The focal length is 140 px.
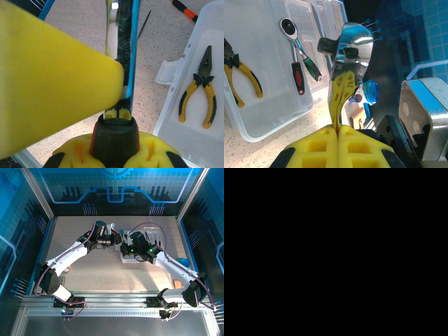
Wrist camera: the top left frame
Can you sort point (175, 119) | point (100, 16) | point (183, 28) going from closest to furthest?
point (175, 119) → point (183, 28) → point (100, 16)

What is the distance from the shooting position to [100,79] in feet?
0.146

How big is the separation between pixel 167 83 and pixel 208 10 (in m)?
0.143

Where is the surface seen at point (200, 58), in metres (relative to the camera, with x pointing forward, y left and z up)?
(0.279, -0.180, 0.056)

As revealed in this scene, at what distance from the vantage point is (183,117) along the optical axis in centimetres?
25.3

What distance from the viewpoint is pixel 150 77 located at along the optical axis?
31.4cm

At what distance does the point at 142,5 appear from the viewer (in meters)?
0.385

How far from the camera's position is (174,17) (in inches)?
13.10

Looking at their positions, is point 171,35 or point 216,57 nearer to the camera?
point 216,57

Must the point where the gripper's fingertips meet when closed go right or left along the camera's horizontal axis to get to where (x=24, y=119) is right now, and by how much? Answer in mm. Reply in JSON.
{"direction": "left", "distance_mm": 22}

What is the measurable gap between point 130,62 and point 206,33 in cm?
31.6

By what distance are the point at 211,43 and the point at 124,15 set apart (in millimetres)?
306

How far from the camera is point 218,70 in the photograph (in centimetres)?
25.9

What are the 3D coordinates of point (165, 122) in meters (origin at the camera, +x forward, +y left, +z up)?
(0.273, -0.106, -0.074)

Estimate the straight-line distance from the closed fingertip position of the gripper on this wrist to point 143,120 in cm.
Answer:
21.3

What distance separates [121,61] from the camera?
0.054 m

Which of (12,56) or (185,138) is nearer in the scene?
(12,56)

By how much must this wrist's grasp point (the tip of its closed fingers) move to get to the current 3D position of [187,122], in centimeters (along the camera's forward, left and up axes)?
(16.2, -13.9, -3.5)

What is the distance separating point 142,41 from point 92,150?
333 mm

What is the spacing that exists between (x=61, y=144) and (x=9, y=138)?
0.376 meters

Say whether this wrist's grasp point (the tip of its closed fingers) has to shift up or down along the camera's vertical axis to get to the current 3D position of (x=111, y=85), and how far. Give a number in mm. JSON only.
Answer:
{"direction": "up", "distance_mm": 35}

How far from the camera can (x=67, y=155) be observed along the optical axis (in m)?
0.060

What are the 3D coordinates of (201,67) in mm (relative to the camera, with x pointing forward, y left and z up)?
(264, -173, 34)

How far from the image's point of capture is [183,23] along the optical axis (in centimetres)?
31.8

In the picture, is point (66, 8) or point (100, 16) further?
point (66, 8)

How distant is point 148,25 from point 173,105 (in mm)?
216

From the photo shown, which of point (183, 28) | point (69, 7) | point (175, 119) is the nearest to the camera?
point (175, 119)
